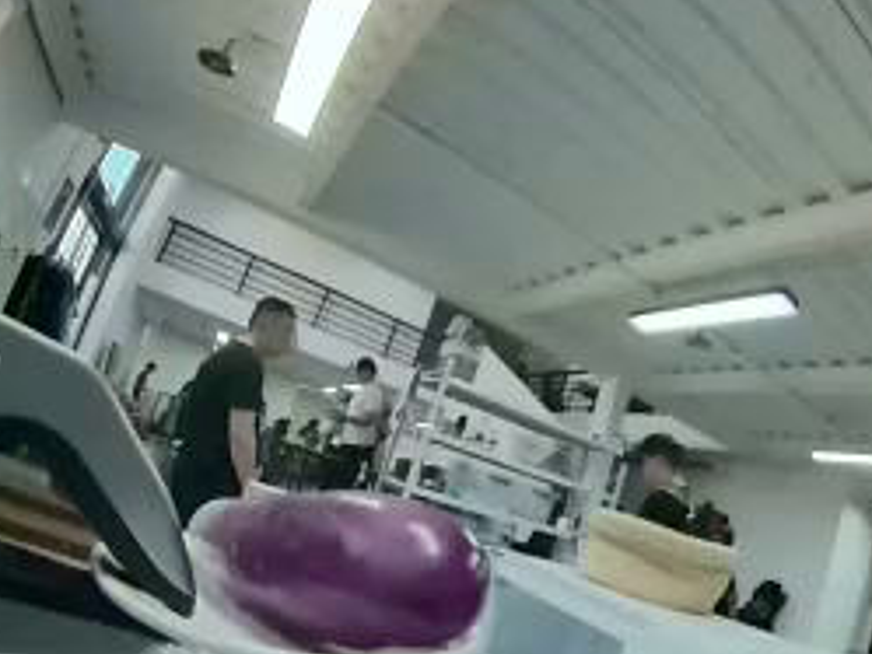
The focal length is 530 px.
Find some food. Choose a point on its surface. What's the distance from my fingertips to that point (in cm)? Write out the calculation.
Where the fingertips would meet: pixel (446, 650), depth ≈ 10.7 cm
Food: pixel (330, 571), depth ≈ 12.5 cm
Ahead = object depth − fingertip depth = 12.5 − 10.7 = 1.8 cm
Right of the fingertips ≈ -2.9 cm
Down from the fingertips ≈ -1.1 cm
Straight-line distance = √(ahead² + right² + down²) = √(1.8² + (-2.9)² + (-1.1)²) = 3.6 cm
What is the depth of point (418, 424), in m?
3.541
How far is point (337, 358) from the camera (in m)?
4.565
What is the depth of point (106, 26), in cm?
218.2
